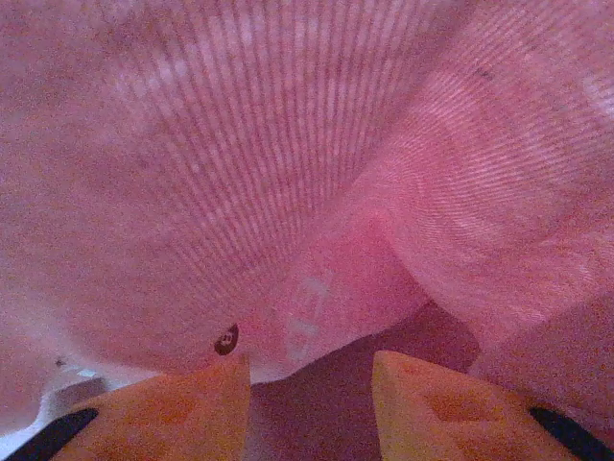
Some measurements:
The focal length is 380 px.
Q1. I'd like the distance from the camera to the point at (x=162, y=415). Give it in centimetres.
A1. It's 6.7cm away.

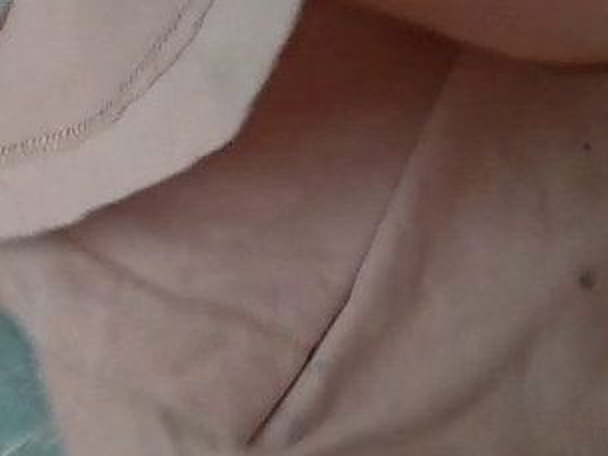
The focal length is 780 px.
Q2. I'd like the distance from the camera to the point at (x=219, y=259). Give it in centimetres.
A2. It's 18.2cm away.

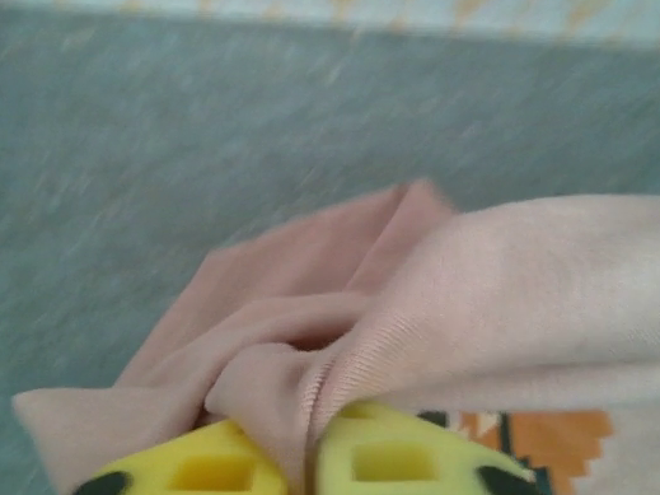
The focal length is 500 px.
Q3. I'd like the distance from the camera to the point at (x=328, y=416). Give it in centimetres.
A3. It's 7.2cm away.

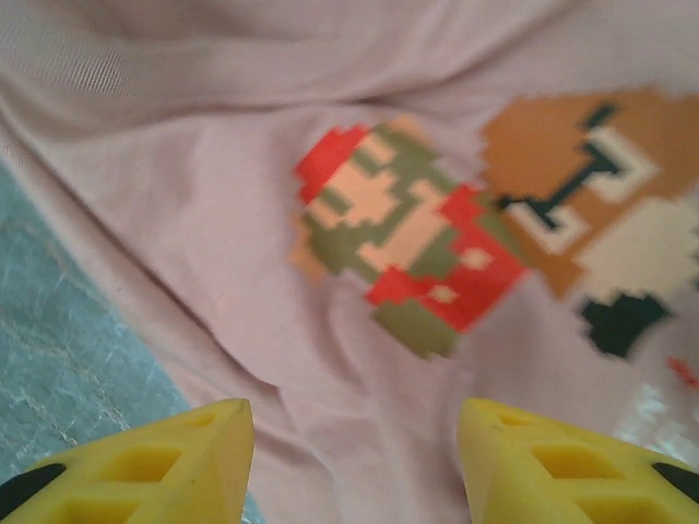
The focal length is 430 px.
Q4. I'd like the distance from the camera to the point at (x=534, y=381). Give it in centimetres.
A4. It's 18.3cm away.

